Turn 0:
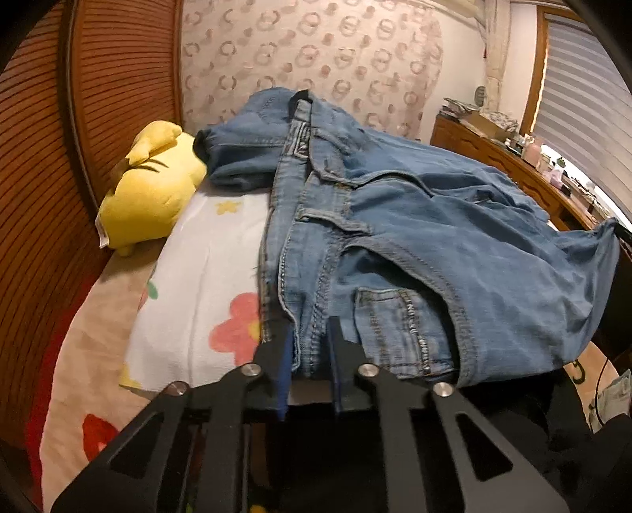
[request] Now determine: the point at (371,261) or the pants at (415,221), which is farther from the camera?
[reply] the pants at (415,221)
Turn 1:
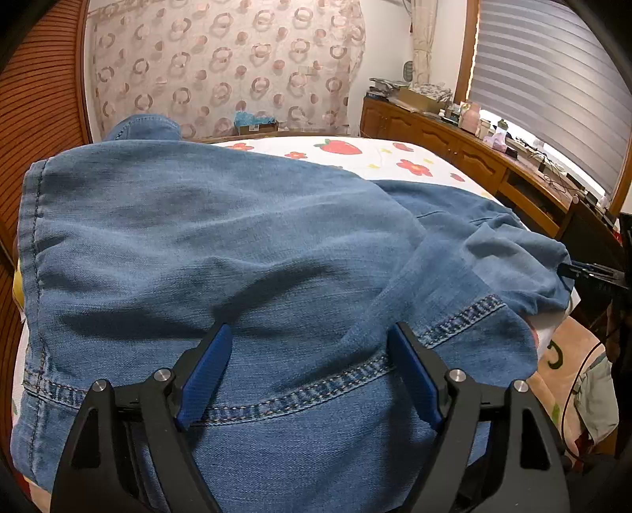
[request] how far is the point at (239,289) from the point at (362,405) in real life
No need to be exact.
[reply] ~3 inches
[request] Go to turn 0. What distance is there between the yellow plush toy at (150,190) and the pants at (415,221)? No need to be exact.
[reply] ~18 inches
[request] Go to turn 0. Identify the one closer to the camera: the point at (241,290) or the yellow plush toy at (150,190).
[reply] the point at (241,290)
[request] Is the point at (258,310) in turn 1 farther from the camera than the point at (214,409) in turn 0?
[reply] yes
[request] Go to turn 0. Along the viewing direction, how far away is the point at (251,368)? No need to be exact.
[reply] ~3 inches
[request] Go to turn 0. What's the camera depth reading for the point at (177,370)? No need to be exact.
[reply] ~4 inches
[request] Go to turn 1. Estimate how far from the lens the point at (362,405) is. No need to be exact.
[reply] ~4 inches
